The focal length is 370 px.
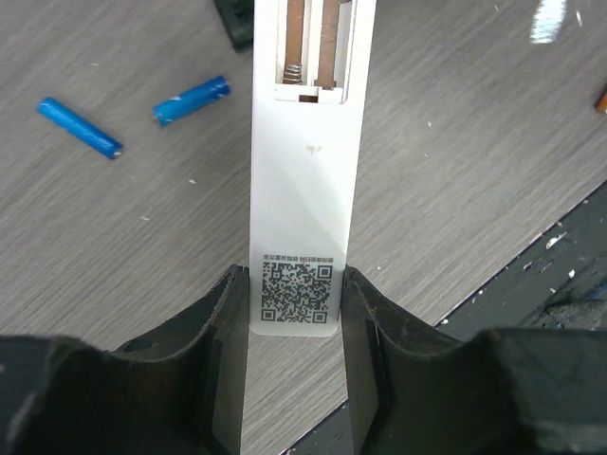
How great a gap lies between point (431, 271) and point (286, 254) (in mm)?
140

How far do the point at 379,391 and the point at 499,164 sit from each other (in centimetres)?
20.6

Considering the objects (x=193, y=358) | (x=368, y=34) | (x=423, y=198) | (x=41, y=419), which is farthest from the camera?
(x=423, y=198)

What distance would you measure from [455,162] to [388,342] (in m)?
0.186

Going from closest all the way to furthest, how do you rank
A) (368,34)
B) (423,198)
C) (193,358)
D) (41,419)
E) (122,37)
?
1. (41,419)
2. (193,358)
3. (368,34)
4. (122,37)
5. (423,198)

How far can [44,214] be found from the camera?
0.671 feet

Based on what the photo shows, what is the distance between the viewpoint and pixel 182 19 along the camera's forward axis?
0.196m

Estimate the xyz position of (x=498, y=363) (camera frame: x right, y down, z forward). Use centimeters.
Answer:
(1.9, 1.3, 3.6)

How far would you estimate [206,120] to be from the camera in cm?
20.7

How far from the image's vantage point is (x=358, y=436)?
0.315ft

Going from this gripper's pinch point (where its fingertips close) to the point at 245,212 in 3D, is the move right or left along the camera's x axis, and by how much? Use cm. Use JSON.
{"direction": "left", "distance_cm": 3.1}

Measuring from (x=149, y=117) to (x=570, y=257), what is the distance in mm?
281

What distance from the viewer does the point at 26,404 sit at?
0.030 meters

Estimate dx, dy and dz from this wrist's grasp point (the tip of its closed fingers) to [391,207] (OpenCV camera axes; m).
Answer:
(0.057, -0.032, 0.079)

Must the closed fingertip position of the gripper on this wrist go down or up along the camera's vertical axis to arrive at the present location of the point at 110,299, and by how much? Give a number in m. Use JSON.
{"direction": "down", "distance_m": 0.023}

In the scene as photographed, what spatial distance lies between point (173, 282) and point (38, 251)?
76 millimetres

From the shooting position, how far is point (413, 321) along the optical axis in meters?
0.089

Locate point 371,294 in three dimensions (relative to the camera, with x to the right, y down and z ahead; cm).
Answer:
(2.0, 1.9, 11.0)

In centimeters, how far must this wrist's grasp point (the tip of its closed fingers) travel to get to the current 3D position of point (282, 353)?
10.6

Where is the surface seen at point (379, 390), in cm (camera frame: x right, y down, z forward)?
(1.5, 3.1, 7.2)

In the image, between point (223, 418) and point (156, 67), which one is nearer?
point (223, 418)

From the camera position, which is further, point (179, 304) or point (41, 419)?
point (179, 304)

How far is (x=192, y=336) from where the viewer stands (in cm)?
7.9

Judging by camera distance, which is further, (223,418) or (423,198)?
(423,198)

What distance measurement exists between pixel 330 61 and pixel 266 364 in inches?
7.35

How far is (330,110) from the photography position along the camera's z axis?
116 mm

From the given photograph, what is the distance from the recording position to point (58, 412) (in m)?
0.033
